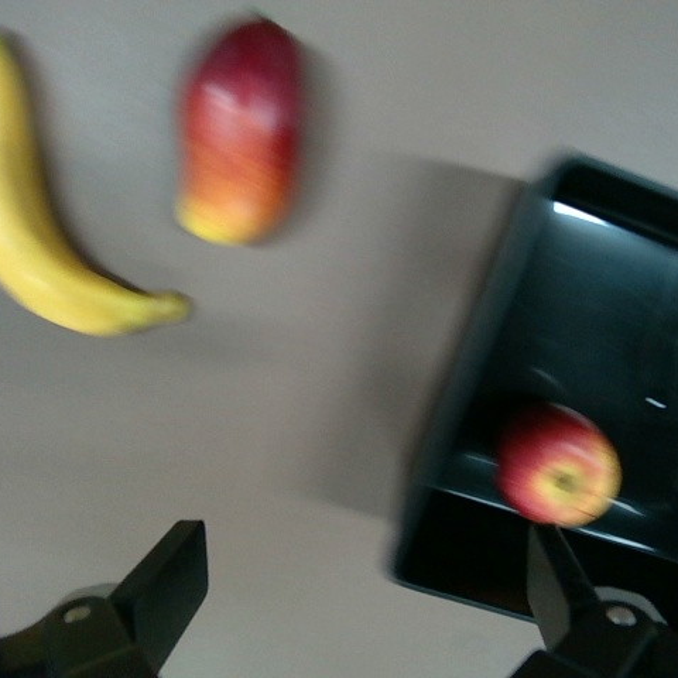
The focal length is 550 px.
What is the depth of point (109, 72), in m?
0.321
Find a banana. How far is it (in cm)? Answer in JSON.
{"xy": [17, 212], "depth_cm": 31.5}
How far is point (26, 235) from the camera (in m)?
0.317
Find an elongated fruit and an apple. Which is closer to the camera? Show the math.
Elongated fruit: pixel (239, 149), depth ≈ 28.1 cm
Apple: pixel (557, 462), depth ≈ 32.6 cm
Compare the depths: 28.1 < 32.6
Answer: elongated fruit
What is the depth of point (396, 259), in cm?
35.2
